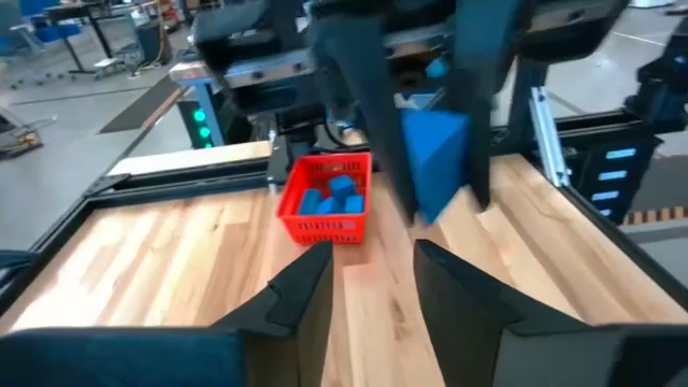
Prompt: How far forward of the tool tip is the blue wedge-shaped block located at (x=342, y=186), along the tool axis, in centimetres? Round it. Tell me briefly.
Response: Looks like 38 centimetres.

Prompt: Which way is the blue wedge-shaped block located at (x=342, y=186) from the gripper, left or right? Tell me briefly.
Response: left

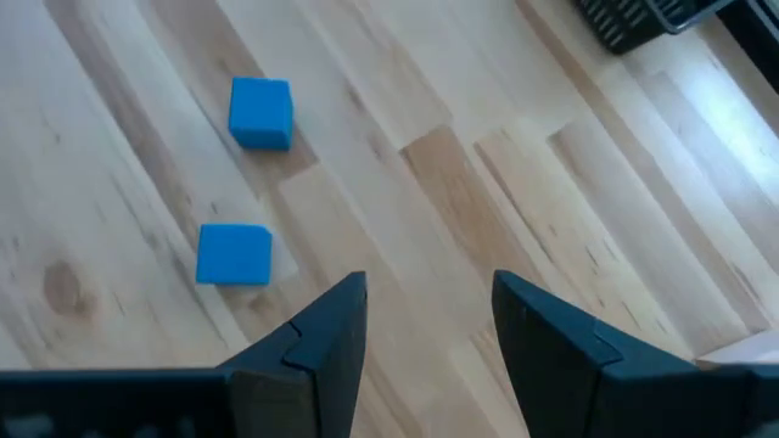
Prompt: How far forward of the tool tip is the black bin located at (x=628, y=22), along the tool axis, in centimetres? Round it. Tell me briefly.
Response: Looks like 19 centimetres.

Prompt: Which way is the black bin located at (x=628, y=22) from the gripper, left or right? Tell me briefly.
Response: right

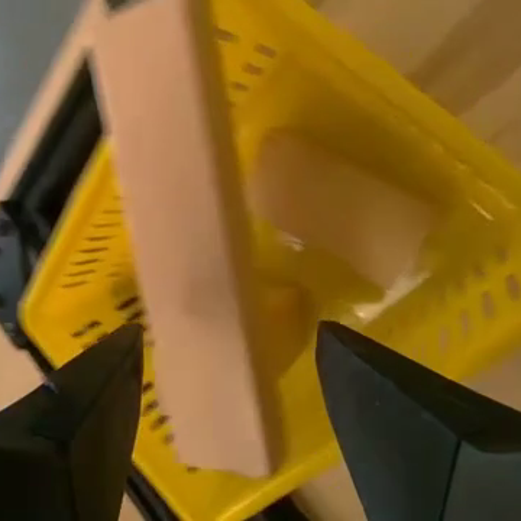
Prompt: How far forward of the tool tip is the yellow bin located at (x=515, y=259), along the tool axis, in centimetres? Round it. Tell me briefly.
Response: Looks like 2 centimetres.

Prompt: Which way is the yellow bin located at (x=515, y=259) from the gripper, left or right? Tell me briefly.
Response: right

